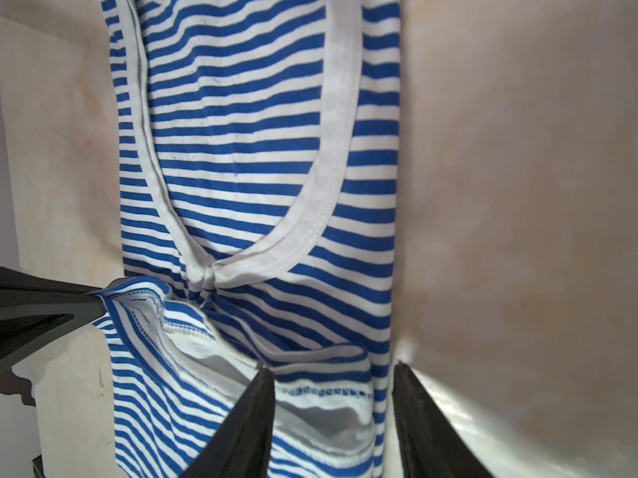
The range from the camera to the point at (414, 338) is 4.0 in.
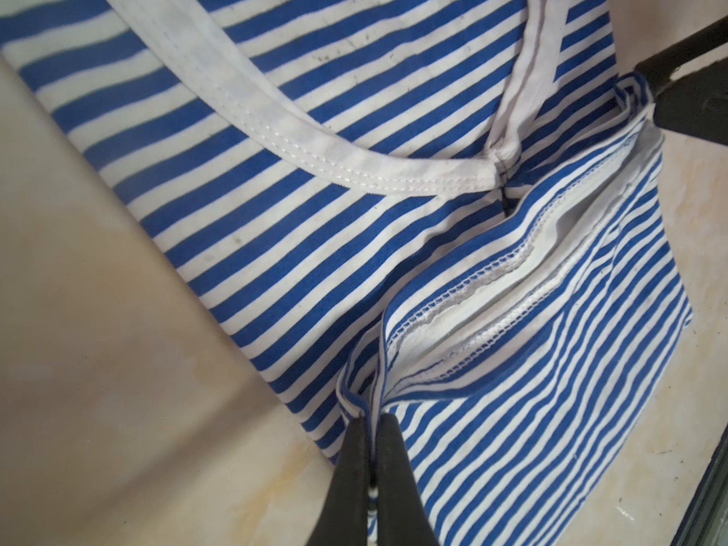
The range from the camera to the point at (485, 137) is 5.1 in.
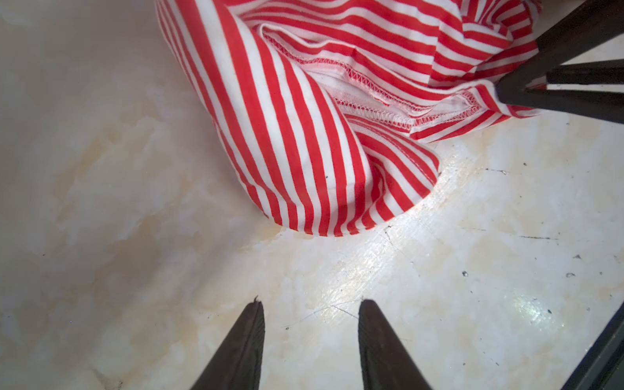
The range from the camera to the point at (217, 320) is 6.7 in.
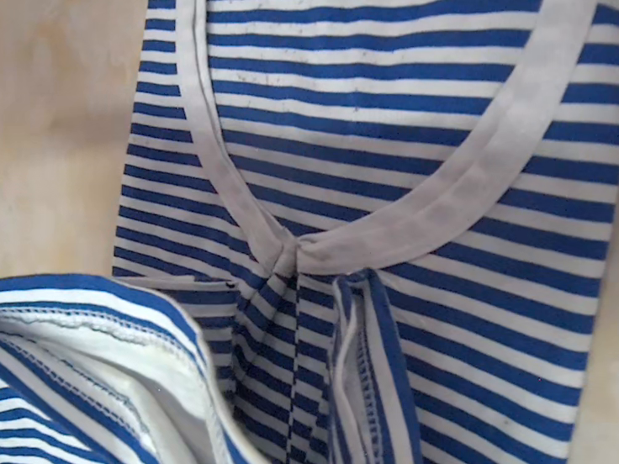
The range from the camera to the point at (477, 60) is 7.0 in.
